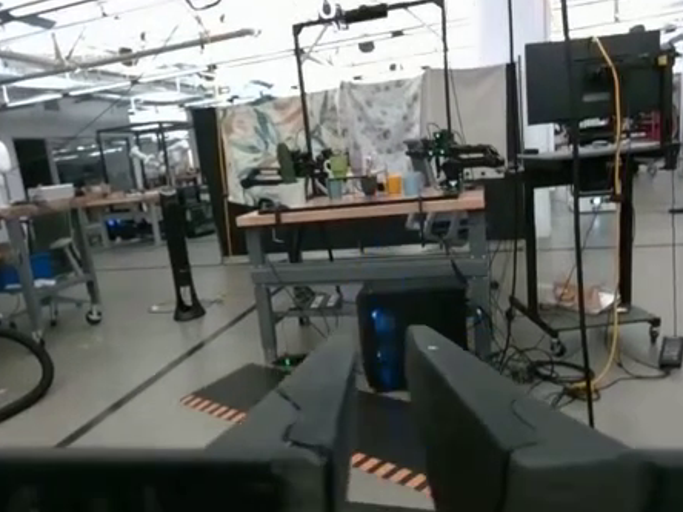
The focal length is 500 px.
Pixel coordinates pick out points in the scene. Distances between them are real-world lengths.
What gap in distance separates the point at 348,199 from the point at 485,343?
39.61 inches

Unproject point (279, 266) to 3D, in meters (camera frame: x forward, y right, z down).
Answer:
(2.691, -0.340, 0.059)

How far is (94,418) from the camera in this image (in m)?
2.280

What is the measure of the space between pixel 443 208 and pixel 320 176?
2.228ft

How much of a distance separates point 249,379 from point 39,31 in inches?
168.28

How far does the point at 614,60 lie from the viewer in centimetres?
219.3

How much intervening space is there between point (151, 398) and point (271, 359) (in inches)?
25.16

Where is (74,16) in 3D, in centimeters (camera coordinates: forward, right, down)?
(464.6, -253.6, -227.6)

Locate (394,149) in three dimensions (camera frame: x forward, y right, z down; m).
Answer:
(4.326, 0.453, -0.915)

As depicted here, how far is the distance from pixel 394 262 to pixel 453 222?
0.385 m

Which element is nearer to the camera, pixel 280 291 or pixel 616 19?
pixel 280 291

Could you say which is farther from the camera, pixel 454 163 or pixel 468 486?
pixel 454 163

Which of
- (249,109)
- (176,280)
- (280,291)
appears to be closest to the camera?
(280,291)

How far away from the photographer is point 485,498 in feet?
0.218

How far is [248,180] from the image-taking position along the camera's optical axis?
8.848 feet

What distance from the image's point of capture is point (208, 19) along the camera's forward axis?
16.263 ft

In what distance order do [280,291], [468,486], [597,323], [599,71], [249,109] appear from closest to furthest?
[468,486] < [599,71] < [597,323] < [280,291] < [249,109]

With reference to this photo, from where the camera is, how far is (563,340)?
8.439 feet

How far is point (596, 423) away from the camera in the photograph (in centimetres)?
187.7

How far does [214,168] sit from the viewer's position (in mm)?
4912

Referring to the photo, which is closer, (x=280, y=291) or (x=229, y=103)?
(x=280, y=291)

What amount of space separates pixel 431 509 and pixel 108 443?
54.02 inches

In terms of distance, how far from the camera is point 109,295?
442.8 cm
